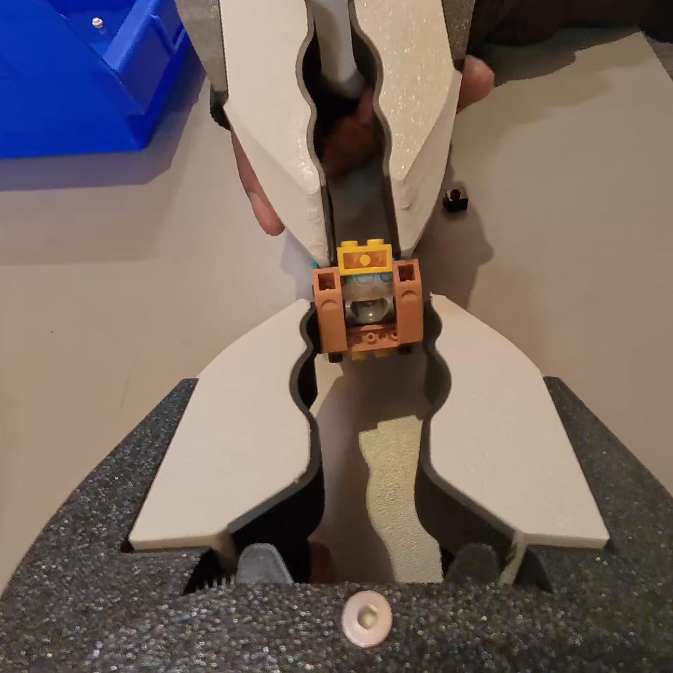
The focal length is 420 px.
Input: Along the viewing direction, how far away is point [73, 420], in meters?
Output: 0.191
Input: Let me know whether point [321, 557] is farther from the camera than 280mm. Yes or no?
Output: No.
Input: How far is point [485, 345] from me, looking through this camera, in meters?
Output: 0.100
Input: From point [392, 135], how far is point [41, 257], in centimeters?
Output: 21.8
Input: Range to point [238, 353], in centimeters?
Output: 10.3
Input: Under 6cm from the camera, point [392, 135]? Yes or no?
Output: No.
